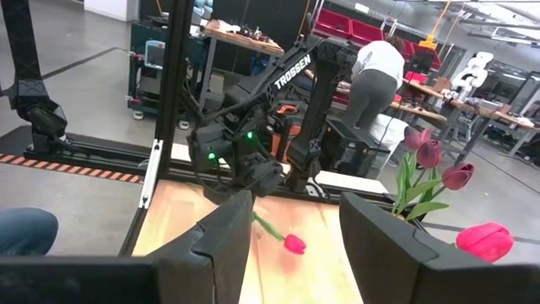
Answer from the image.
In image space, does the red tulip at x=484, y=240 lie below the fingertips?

yes

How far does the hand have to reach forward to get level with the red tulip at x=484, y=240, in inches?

4.7 in

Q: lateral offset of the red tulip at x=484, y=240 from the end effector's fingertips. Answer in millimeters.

right: 194 mm

